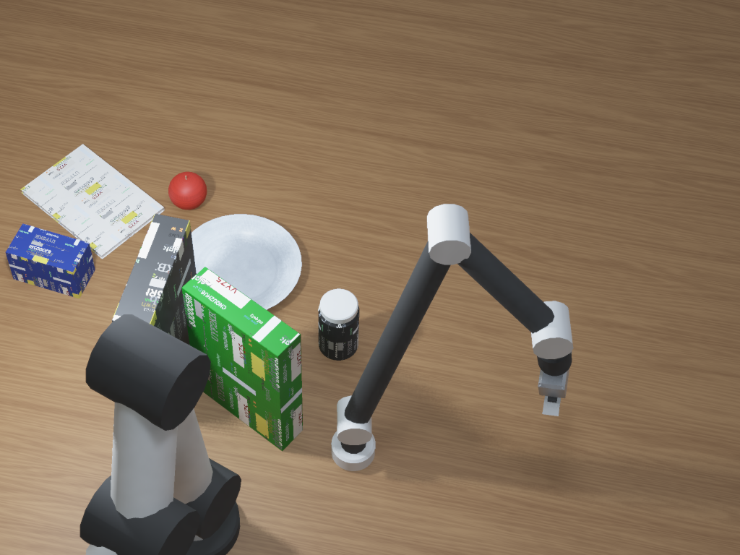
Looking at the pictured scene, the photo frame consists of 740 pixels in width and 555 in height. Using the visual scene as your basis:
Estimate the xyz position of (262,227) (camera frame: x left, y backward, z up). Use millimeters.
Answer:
(196, -2611, 90)

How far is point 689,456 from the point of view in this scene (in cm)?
238.0

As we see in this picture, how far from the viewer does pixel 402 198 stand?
268.2 centimetres

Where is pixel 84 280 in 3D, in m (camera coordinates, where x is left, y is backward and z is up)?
(0.504, -2.527, -0.004)

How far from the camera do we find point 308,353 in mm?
2477

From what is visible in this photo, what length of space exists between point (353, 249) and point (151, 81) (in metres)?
0.573

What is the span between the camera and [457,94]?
2840 millimetres

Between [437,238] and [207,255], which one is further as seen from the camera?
[207,255]

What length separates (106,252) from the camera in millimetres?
2584

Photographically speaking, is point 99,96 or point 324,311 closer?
point 324,311

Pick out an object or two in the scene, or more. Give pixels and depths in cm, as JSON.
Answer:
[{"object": "jar", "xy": [338, 324], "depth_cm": 237.9}, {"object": "plate", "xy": [249, 256], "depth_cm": 259.0}]

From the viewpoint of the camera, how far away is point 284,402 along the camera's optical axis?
2.251 meters

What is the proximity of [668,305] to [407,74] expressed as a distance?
717 millimetres

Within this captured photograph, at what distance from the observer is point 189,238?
2.298m

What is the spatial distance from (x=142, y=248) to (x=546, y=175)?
85.7cm

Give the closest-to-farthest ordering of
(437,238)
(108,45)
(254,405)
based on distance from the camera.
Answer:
1. (437,238)
2. (254,405)
3. (108,45)

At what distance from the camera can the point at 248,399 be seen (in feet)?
7.596

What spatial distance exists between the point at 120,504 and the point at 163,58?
1.250 metres
